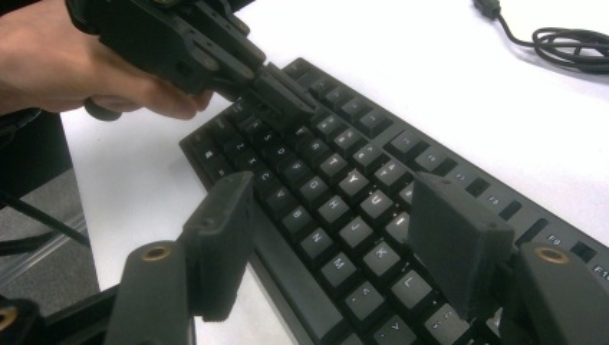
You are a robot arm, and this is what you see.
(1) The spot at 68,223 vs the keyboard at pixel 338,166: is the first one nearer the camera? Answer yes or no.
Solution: no
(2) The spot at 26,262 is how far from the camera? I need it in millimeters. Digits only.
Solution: 1090
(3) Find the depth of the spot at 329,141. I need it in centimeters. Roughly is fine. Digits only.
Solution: 21
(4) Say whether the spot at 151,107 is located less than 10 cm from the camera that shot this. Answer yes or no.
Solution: no
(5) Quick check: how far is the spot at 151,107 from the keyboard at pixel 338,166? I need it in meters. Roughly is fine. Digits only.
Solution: 0.12
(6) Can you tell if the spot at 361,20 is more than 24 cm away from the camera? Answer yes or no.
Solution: yes
